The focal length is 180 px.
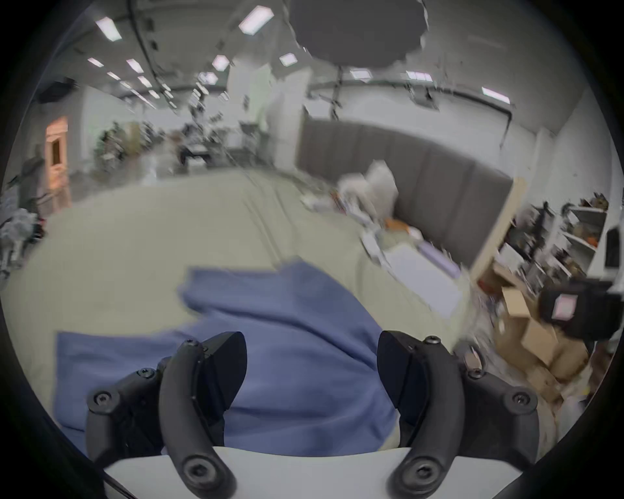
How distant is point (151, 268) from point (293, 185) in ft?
2.029

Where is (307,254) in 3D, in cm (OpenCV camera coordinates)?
(-1.1, 0.9, 38.4)

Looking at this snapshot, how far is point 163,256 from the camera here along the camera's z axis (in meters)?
0.282

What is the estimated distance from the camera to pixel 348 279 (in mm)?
343

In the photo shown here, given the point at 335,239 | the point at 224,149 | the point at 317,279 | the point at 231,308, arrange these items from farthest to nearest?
the point at 224,149
the point at 335,239
the point at 317,279
the point at 231,308

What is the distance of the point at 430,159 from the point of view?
521mm

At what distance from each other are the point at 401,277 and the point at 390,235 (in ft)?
0.711

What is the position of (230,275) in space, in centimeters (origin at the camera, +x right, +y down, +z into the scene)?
(-13.4, 4.3, 28.2)

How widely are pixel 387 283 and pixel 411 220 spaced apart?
407mm

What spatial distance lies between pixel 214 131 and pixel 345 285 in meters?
4.197

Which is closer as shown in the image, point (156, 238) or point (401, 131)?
point (156, 238)

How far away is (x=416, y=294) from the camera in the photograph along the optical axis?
340mm

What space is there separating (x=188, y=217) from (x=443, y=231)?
31.85 inches

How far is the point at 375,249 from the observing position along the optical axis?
1.401 feet

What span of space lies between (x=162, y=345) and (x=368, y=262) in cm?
40.9

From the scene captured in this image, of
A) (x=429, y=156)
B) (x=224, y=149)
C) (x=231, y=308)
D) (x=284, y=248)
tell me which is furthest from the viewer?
(x=224, y=149)

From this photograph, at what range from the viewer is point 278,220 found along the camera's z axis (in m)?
0.480

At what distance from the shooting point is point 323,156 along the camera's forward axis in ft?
2.960

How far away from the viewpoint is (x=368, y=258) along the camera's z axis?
0.418m

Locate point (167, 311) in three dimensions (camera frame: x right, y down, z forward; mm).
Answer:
(-208, 88, 202)

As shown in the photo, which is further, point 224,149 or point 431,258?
point 224,149

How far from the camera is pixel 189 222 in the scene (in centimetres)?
39.2

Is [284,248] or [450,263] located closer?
[284,248]
